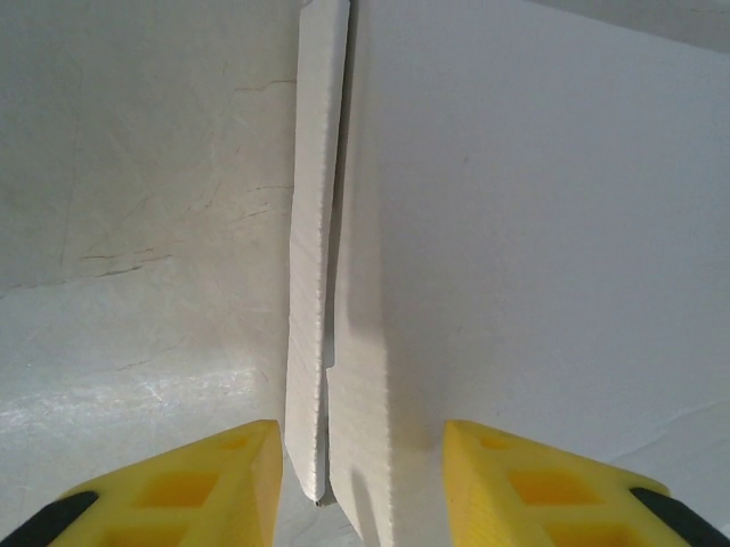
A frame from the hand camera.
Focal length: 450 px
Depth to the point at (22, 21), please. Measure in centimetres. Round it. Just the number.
9
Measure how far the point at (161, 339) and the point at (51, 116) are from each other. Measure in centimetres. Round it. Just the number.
6
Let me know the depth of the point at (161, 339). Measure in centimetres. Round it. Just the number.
12
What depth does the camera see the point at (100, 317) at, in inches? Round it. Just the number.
4
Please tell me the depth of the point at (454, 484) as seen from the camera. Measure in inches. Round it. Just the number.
3
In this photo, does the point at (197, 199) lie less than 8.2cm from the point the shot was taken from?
No.
